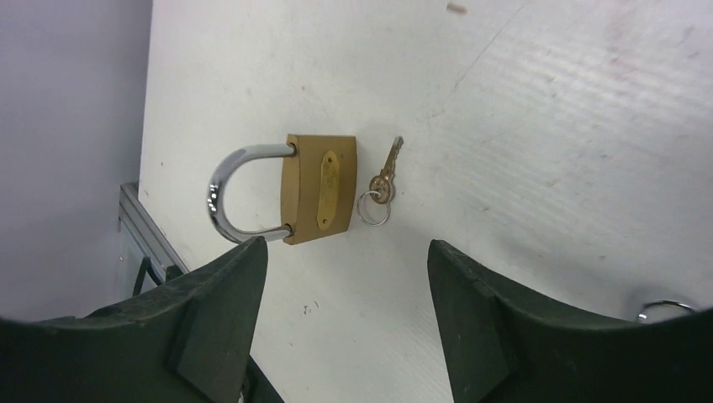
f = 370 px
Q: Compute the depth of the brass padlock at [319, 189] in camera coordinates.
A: Approx. 22.5cm
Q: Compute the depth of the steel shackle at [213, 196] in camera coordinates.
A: Approx. 18.0cm
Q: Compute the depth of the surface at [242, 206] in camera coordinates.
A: Approx. 34.7cm
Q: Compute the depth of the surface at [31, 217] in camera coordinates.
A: Approx. 50.1cm
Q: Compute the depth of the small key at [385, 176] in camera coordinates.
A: Approx. 22.8cm
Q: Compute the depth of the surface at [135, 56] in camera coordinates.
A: Approx. 48.5cm
